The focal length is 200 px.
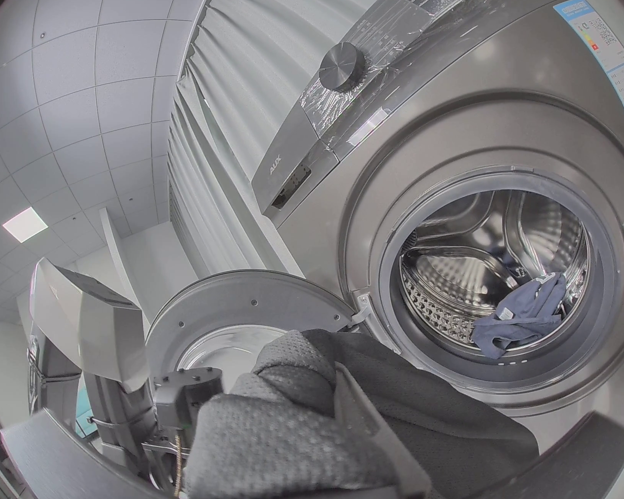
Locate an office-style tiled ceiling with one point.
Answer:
(93, 55)

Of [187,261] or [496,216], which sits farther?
[187,261]

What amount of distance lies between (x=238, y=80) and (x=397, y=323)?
1.577 metres

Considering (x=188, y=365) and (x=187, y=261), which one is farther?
(x=187, y=261)

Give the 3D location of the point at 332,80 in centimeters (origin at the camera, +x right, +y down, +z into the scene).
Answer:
(2.2, -19.3, 18.6)

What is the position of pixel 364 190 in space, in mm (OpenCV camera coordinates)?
(69, -77, 250)

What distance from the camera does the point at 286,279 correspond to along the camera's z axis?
31.7 cm

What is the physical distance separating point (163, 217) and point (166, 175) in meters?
1.326

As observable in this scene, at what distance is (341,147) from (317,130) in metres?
0.041

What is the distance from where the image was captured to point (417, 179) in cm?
20.0

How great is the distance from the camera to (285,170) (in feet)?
1.017

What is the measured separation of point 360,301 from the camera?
0.334 meters

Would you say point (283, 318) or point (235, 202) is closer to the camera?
point (283, 318)

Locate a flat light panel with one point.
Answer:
(25, 224)

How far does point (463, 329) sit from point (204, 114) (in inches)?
79.49

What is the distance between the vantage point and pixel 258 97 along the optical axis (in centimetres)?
98.7

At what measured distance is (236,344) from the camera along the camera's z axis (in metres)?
0.289

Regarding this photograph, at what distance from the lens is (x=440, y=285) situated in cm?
48.2

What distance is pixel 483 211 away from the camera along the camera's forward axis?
35.0 centimetres
